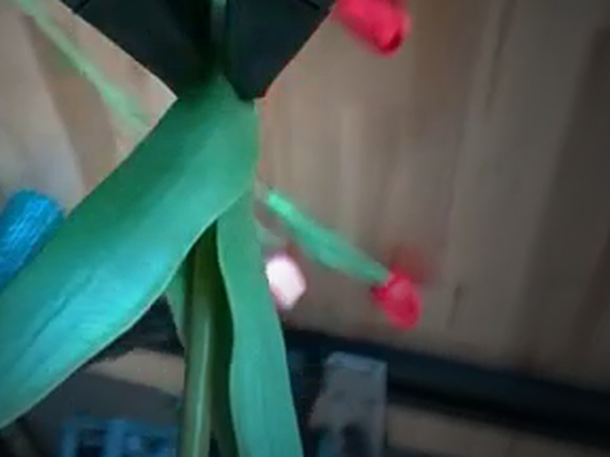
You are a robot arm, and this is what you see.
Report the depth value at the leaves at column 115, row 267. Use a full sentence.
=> The leaves at column 115, row 267 sits 9.3cm from the camera.
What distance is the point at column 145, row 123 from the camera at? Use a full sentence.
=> The distance between the lens and the point at column 145, row 123 is 49.4cm.
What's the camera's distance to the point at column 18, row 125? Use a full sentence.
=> The point at column 18, row 125 is at a depth of 53.2cm.
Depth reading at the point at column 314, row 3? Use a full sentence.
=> Measured from the camera, the point at column 314, row 3 is 7.0cm away.
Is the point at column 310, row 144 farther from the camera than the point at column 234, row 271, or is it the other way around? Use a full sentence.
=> Between the point at column 310, row 144 and the point at column 234, row 271, the one lying at greater depth is the point at column 310, row 144.
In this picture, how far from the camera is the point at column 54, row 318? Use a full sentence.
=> The z-distance from the camera to the point at column 54, row 318 is 9.0cm.
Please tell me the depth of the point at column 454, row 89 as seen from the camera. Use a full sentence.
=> The z-distance from the camera to the point at column 454, row 89 is 40.4cm.
